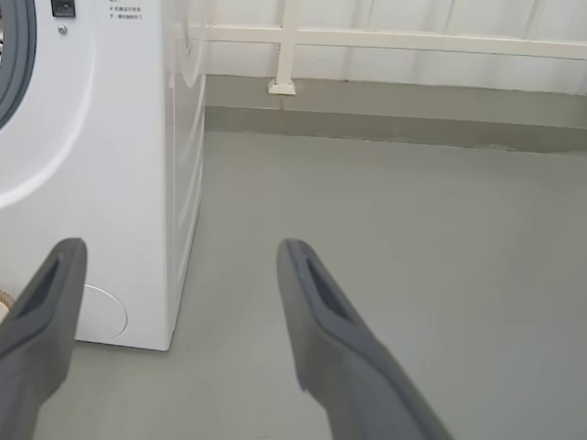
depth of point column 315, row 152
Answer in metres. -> About 1.197 metres
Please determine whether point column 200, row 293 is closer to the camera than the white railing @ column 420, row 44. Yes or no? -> Yes
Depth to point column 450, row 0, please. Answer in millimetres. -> About 1219 millimetres
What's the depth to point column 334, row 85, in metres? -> About 1.364 metres
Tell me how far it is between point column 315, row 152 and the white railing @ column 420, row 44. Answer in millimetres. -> About 358 millimetres
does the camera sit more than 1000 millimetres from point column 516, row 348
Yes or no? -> No
